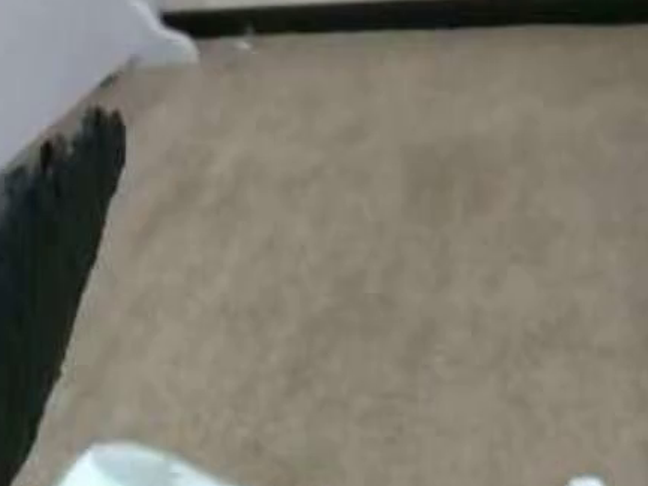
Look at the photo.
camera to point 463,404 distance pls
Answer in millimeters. 695
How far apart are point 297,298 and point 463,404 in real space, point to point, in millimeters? 238
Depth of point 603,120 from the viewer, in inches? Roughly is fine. 41
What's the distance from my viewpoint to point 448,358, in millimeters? 745
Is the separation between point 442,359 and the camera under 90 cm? yes
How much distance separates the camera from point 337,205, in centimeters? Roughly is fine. 99
